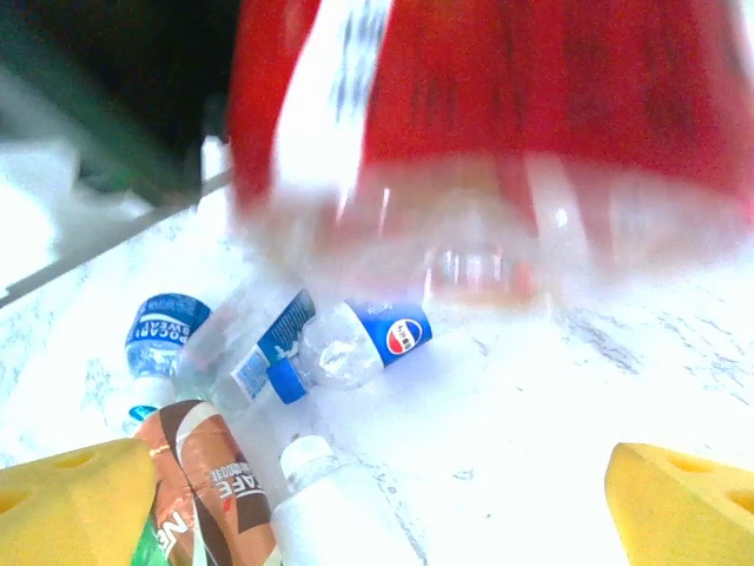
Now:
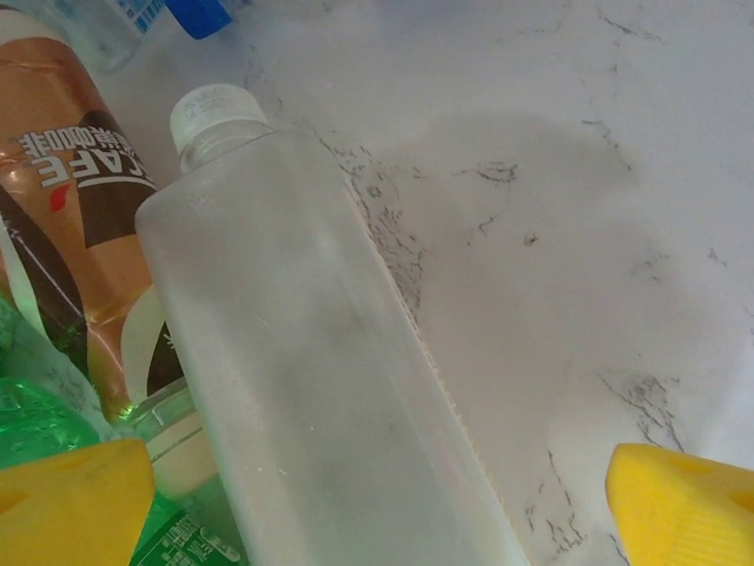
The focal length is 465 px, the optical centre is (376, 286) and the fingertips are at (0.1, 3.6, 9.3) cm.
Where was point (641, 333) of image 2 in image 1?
out of view
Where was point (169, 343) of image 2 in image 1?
out of view
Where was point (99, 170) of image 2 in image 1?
[245, 487]
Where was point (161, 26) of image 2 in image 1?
[262, 394]
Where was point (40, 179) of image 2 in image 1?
[219, 495]
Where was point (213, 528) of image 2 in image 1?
out of view
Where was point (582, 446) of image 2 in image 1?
out of view
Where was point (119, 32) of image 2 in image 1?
[240, 400]
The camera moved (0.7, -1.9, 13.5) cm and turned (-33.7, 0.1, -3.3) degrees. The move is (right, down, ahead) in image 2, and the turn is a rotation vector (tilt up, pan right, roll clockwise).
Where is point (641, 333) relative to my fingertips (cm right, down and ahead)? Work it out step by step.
Match in image 1: out of view, so can't triangulate
Estimated depth ~ 14.4 cm
Right of the camera = (x - centre x) * depth / focal length = (641 - 376) * 14.4 / 465 = 8.2 cm
Down from the camera = (y - centre y) * depth / focal length = (333 - 286) * 14.4 / 465 = 1.5 cm
Offset = (right, down, depth) - fingertips = (8.2, 1.5, 14.4) - (0.1, 3.6, 9.3) = (8.1, -2.1, 5.1) cm
Is that point where the fingertips would close? no
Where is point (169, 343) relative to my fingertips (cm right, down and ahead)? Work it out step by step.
Match in image 1: out of view, so can't triangulate
Estimated depth ~ 13.4 cm
Right of the camera = (x - centre x) * depth / focal length = (169 - 376) * 13.4 / 465 = -6.0 cm
Down from the camera = (y - centre y) * depth / focal length = (343 - 286) * 13.4 / 465 = 1.6 cm
Offset = (right, down, depth) - fingertips = (-6.0, 1.6, 13.4) - (0.1, 3.6, 9.3) = (-6.1, -2.0, 4.1) cm
Is that point where the fingertips would close? no
